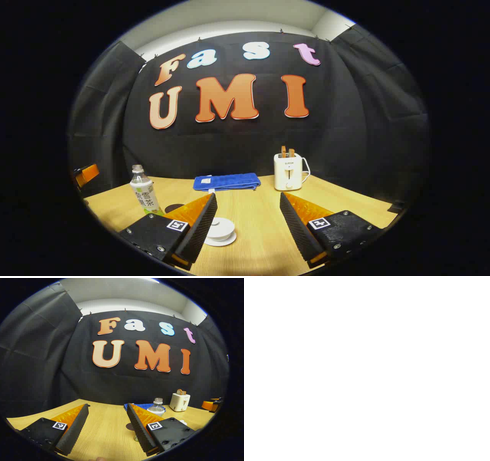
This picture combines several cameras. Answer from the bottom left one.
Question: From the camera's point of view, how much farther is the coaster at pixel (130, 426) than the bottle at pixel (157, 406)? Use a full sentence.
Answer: The difference in camera distance, the coaster at pixel (130, 426) minus the bottle at pixel (157, 406), is 0.096 metres.

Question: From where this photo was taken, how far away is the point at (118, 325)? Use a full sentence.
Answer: From where the picture was taken, the point at (118, 325) is about 0.773 metres away.

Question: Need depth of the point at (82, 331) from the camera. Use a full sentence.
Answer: Along the camera's viewing axis, the point at (82, 331) is 0.776 metres out.

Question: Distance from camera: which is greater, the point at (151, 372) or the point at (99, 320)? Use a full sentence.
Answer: Between the point at (151, 372) and the point at (99, 320), the more distant from the lens is the point at (99, 320).

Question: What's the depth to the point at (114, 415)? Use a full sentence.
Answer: The scene depth at the point at (114, 415) is 0.436 metres.

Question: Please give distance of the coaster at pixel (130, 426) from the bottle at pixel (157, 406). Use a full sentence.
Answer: Going straight from the coaster at pixel (130, 426) to the bottle at pixel (157, 406) covers 0.224 metres.

